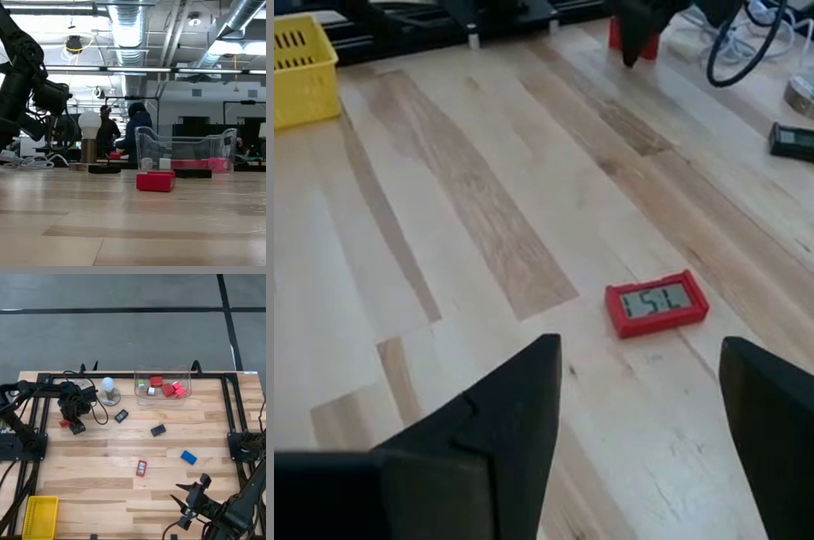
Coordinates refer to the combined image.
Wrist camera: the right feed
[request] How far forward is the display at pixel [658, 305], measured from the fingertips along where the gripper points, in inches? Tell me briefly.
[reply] To be level with the display at pixel [658, 305], the gripper must still advance 7.7in.
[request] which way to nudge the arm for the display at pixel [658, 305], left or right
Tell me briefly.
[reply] The display at pixel [658, 305] is positioned to the gripper's right.
